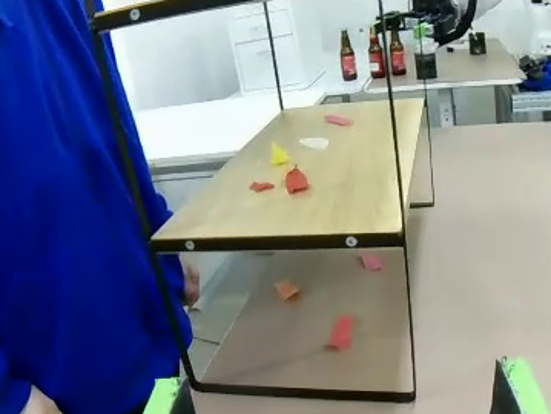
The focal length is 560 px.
Figure out the depth difference between the spot at 244,25 and the closer shelf located at 315,184
Options: 9.6 ft | 5.6 ft
5.6 ft
Figure out the depth difference between the spot at 298,66 and the closer spot at 186,218
Options: 5.7 ft | 10.5 ft
5.7 ft
Figure out the depth difference between the spot at 151,66 and the closer spot at 510,247
Options: 3.1 ft | 5.2 ft
5.2 ft
Figure out the depth difference between the spot at 321,75 and the closer spot at 304,244
Options: 6.6 ft | 4.1 ft
6.6 ft
